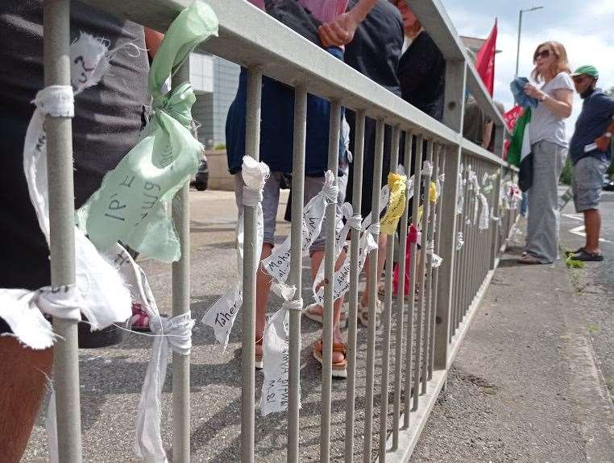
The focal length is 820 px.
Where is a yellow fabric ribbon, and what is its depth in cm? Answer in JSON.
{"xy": [394, 204], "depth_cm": 226.5}
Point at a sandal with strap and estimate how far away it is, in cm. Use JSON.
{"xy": [319, 316], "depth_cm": 346.7}
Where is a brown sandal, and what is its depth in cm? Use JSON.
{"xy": [338, 365], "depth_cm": 285.2}
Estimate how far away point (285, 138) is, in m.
2.630
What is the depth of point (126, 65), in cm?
192.5
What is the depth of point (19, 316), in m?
1.329
